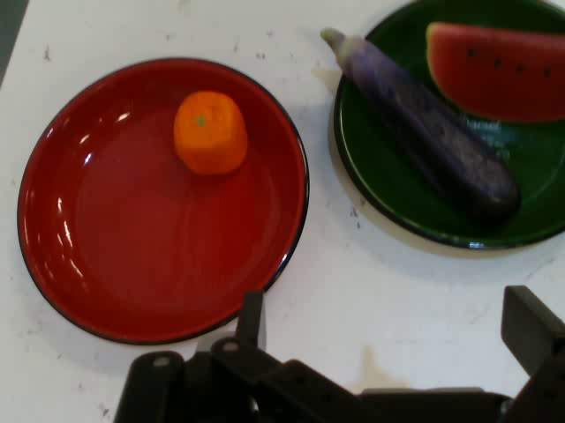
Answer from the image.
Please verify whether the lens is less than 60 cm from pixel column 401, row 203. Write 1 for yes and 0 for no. 1
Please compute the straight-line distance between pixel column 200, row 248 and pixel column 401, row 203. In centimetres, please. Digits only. 17.1
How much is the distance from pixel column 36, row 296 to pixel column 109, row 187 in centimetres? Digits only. 11.2
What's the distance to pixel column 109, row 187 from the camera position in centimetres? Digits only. 48.2
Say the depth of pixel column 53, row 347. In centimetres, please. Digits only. 44.6
